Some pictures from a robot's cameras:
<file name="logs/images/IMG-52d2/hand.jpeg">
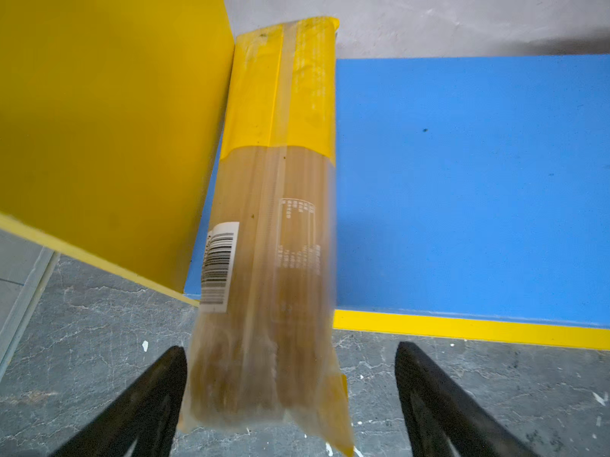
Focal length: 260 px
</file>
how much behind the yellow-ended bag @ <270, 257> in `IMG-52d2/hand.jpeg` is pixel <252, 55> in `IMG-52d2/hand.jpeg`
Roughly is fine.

about 7cm

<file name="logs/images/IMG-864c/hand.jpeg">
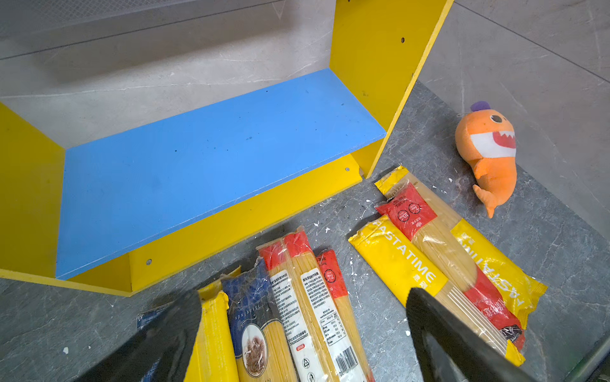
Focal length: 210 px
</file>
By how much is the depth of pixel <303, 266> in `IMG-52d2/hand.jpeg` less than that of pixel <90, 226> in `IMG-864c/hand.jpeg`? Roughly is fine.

16cm

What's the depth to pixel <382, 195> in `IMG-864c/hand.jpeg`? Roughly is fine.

about 48cm

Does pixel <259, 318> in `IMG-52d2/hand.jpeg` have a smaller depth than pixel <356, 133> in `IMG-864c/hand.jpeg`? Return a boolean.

true

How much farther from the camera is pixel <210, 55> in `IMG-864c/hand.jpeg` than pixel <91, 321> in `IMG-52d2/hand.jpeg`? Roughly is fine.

18cm

